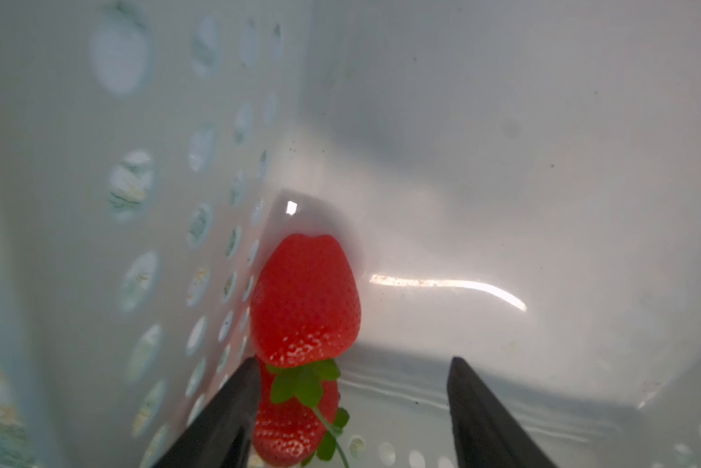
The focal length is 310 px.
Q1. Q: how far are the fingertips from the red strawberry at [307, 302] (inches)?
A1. ~1.0 in

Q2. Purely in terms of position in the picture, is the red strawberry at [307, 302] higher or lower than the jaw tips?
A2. higher

